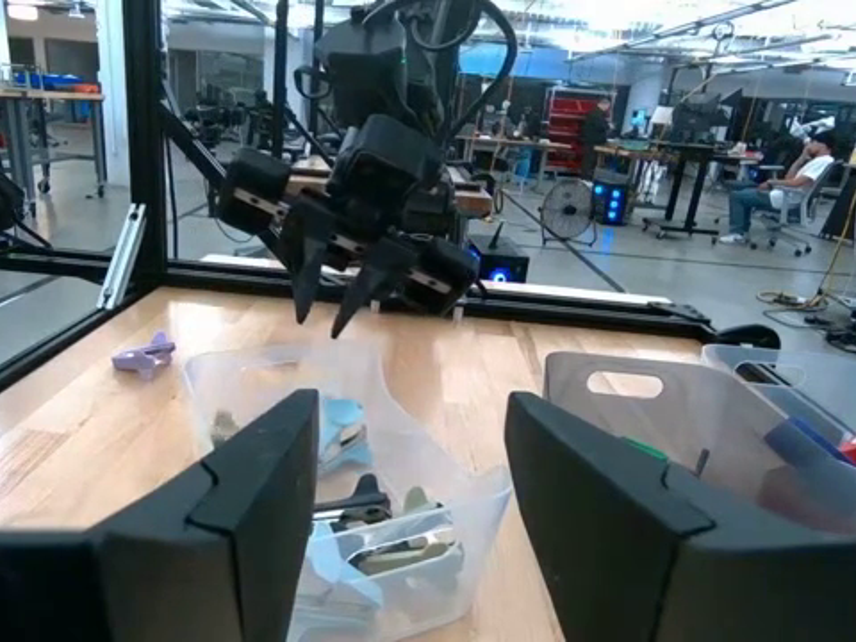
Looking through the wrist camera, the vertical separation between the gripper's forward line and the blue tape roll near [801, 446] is 5.4 inches down.
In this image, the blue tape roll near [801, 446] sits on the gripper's right.
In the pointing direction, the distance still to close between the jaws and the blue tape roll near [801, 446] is 8.0 inches.
